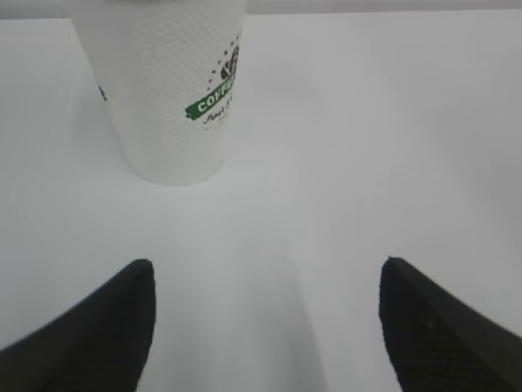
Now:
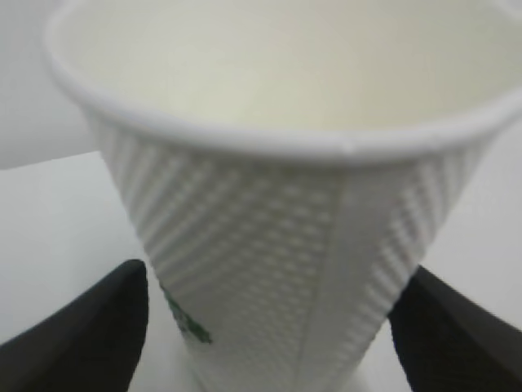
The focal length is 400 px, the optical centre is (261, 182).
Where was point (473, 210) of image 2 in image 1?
[347, 87]
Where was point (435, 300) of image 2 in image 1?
on the gripper
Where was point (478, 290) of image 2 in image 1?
[315, 122]
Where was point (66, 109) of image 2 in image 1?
out of view
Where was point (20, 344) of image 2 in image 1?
on the gripper
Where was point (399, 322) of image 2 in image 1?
on the gripper
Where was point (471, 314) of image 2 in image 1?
on the gripper
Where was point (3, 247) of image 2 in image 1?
[54, 55]
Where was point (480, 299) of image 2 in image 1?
[313, 126]
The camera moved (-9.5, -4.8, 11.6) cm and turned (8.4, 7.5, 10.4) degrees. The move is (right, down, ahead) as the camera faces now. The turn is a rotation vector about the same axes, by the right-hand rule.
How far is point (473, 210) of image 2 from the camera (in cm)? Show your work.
In image 1: (347, 87)
Lens distortion: small
Without the rotation = (347, 87) rotated by (-8.4, -7.5, -10.4) degrees = (280, 139)
Shift in x = 280 - 473 = -193 px
Pixels from centre = 280 - 261 = 19 px
Depth = (focal length * move right - pixels from centre * move ahead) / shift = (400 * (-9.5) - 19 * 11.6) / (-193) = (-3800 - 220.4) / (-193) = -4020.4 / (-193) = 20.8 cm
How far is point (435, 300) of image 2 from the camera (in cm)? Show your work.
In image 1: it moves with the camera, so can't triangulate
Estimated depth ≈ 9.2 cm
